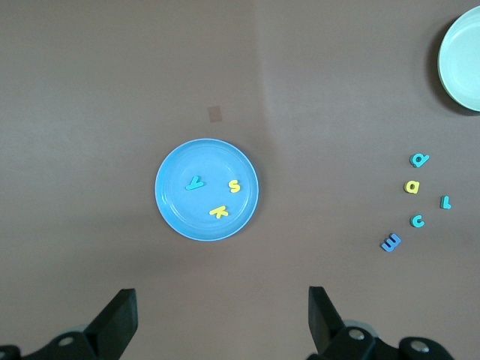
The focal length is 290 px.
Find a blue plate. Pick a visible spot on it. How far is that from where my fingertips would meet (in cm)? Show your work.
Where the fingertips would meet: at (224, 293), depth ≈ 16.4 cm
Blue plate: at (180, 214), depth ≈ 57.6 cm
Forward = object depth − fingertip depth = 57.6 − 16.4 = 41.2 cm
Right of the fingertips ≈ -11.2 cm
Down from the fingertips ≈ -0.1 cm
Straight-line distance = √(forward² + right² + down²) = √(41.2² + (-11.2)² + (-0.1)²) = 42.7 cm
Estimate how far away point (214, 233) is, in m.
0.573
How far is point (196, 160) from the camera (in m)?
0.567
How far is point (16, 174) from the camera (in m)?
0.570
